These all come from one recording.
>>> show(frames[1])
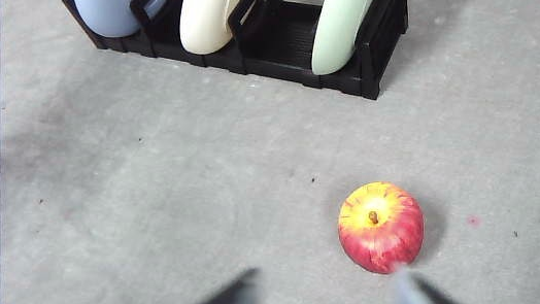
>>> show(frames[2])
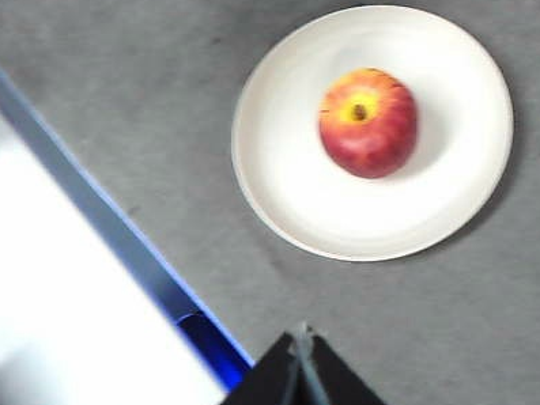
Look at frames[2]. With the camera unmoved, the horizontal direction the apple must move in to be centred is left.
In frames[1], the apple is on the right.
